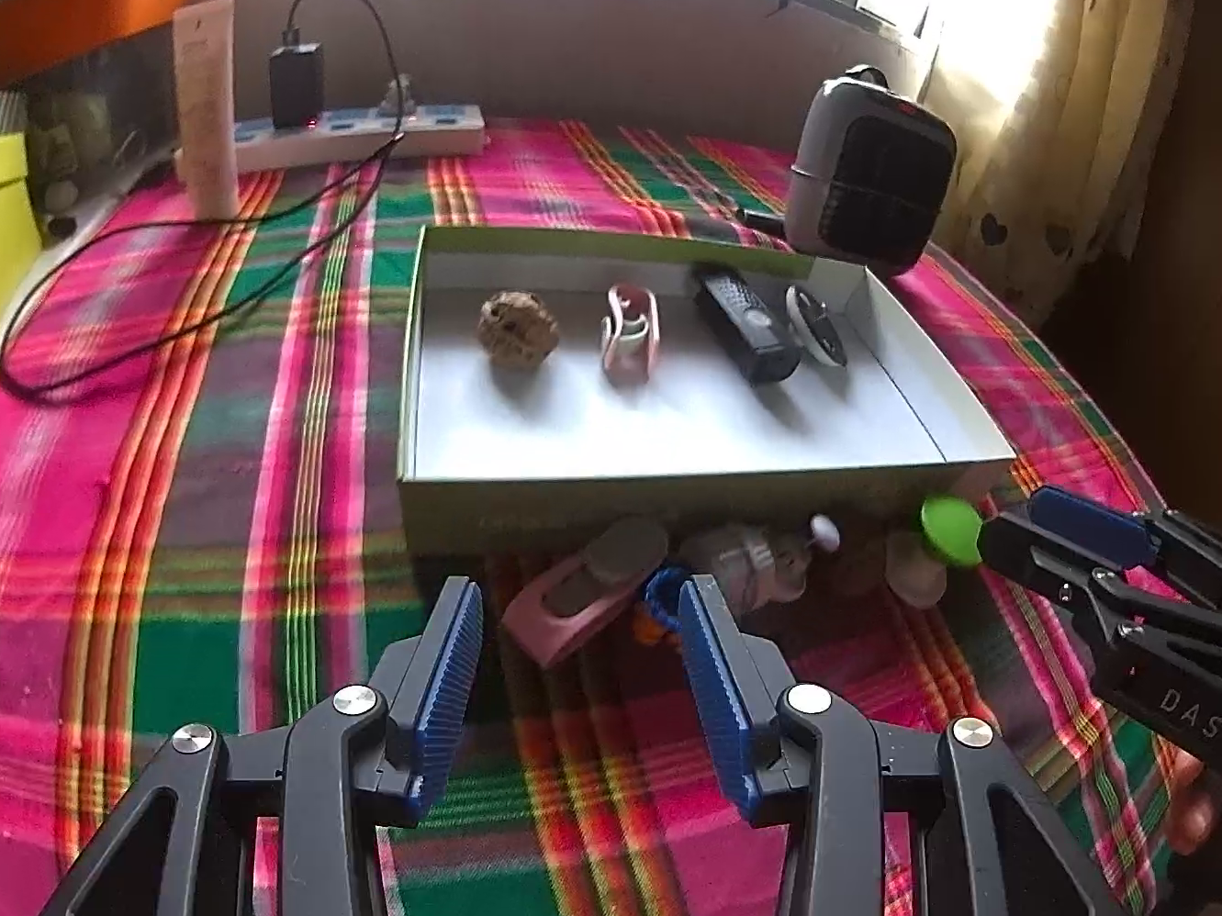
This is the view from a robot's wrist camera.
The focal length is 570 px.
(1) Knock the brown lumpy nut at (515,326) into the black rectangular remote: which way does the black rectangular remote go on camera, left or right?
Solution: Right.
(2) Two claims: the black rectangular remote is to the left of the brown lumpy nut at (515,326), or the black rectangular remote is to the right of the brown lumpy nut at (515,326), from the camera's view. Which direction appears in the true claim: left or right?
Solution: Right.
